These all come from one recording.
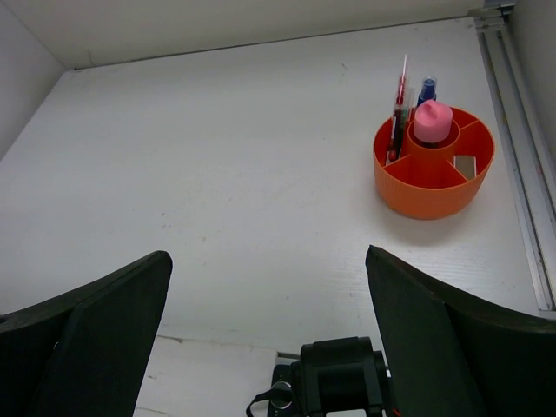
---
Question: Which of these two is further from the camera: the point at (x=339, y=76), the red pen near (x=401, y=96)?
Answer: point at (x=339, y=76)

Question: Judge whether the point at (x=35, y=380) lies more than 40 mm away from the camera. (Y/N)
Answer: Y

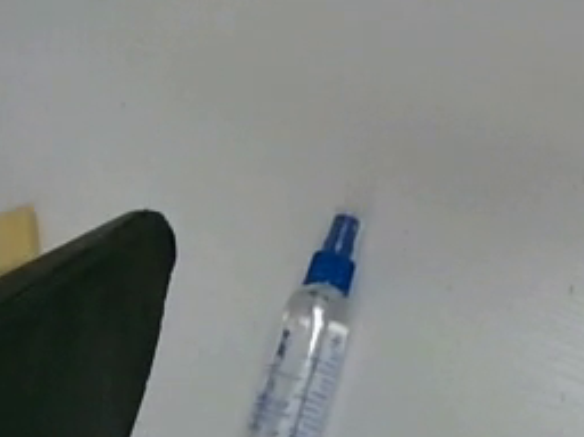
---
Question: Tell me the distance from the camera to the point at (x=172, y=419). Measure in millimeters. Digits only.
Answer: 457

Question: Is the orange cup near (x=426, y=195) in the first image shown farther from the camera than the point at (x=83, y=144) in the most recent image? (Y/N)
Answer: N

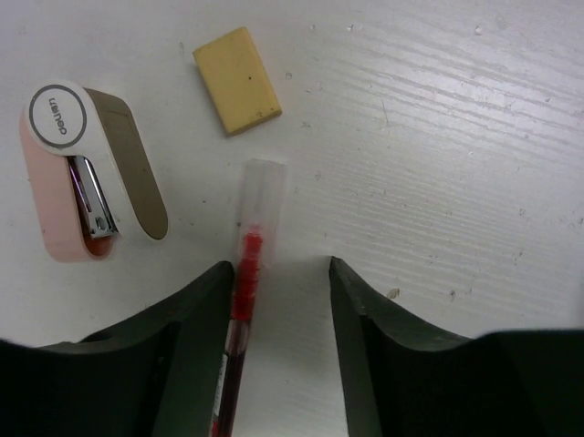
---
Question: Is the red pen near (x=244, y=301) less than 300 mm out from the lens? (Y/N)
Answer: Y

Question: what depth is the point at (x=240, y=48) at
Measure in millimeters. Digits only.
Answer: 128

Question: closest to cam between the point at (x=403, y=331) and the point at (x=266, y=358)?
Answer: point at (x=403, y=331)

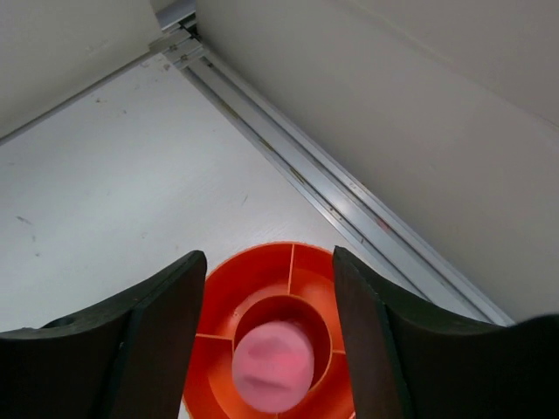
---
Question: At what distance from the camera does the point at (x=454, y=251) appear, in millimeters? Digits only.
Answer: 365

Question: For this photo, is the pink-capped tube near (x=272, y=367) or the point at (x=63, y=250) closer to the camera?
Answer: pink-capped tube near (x=272, y=367)

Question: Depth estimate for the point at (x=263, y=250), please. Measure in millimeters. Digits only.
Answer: 262

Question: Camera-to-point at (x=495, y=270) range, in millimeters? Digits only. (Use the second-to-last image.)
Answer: 146

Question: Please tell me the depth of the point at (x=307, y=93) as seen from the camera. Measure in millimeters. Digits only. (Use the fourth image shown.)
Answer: 416

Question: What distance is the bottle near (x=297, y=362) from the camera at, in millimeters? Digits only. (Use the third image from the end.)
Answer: 449

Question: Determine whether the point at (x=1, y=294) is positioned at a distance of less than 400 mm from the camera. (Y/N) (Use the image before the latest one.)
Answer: Y

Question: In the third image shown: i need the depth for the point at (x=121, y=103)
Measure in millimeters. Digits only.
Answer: 138

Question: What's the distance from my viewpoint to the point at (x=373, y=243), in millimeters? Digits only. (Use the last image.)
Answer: 377

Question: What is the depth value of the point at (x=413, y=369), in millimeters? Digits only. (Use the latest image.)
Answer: 60

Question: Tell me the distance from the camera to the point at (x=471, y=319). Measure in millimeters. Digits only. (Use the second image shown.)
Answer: 438

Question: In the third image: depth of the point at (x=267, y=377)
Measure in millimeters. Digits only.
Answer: 160

